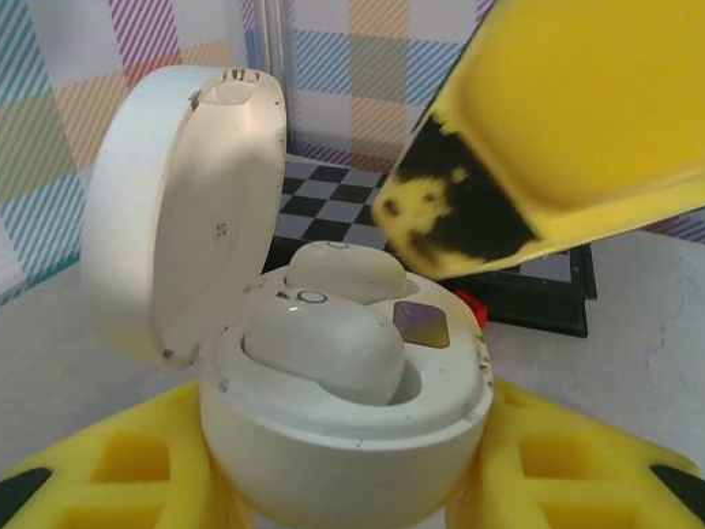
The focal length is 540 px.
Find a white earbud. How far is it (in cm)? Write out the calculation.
Position in the image: (314, 336)
Edges: (249, 310), (401, 371)
Size in pixels = √((401 - 249)² + (371 - 310)²) = 164 px
True size ≈ 2.1 cm
Depth = focal length × true size / size in pixels = 540 × 2.1 / 164 = 6.9 cm
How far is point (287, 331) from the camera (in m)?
0.065
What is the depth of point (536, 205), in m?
0.047
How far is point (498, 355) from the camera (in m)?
0.424
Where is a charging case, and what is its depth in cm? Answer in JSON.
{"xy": [307, 439], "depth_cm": 5.5}
